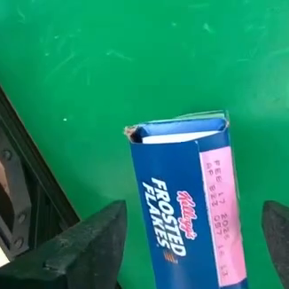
**Question:** Could you estimate how far the blue cereal box @ (189, 209) is from the fingertips of the gripper? I need it in centimeters.
**Answer:** 0.3

